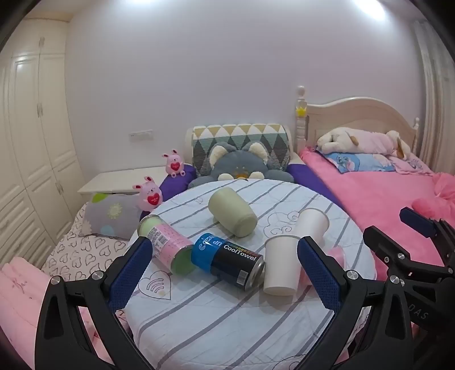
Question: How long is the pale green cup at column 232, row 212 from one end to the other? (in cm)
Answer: 12.2 cm

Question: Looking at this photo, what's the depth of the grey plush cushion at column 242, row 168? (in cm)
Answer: 101.8 cm

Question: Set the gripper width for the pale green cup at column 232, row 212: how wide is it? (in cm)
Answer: 7.2 cm

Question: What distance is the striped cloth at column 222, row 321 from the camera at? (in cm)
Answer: 20.1 cm

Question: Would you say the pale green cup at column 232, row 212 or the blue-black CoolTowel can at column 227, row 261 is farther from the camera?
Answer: the pale green cup

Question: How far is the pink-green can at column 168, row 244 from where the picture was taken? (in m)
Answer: 0.274 m

